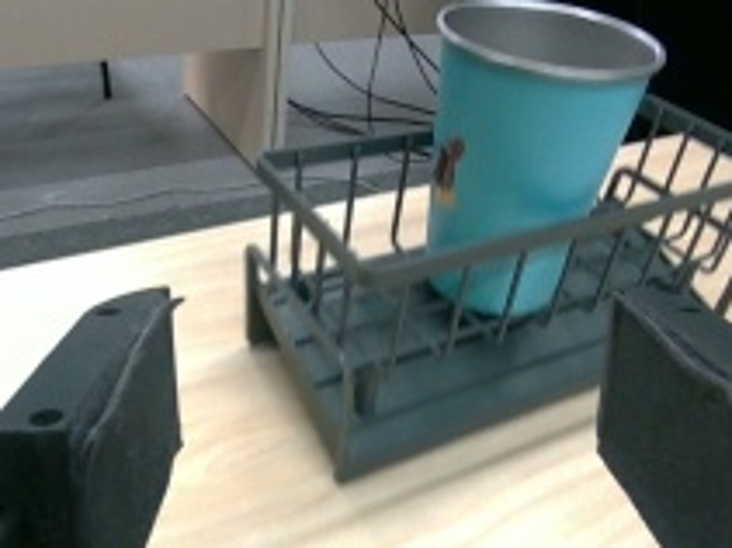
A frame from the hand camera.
1. How far does the camera sit from the spot at pixel [209, 317]? Use centimeters. Reply in plain English.
The picture puts the spot at pixel [209, 317] at a depth of 37.6 centimeters.
2. In terms of distance to the camera, which is greater: the spot at pixel [60, 74] or the spot at pixel [53, 320]? Reply in plain English.
Comparing the spot at pixel [60, 74] with the spot at pixel [53, 320], the object at greater depth is the spot at pixel [60, 74].
3. camera to the spot at pixel [8, 286] distance pls
Use centimeters. Reply in plain English.
From the lens, the spot at pixel [8, 286] is about 37.7 centimeters away.
4. What's the straight distance from the spot at pixel [584, 53] over to the spot at pixel [650, 46]? Use centimeters. Reply in plain English.
The Euclidean distance from the spot at pixel [584, 53] to the spot at pixel [650, 46] measures 3.4 centimeters.
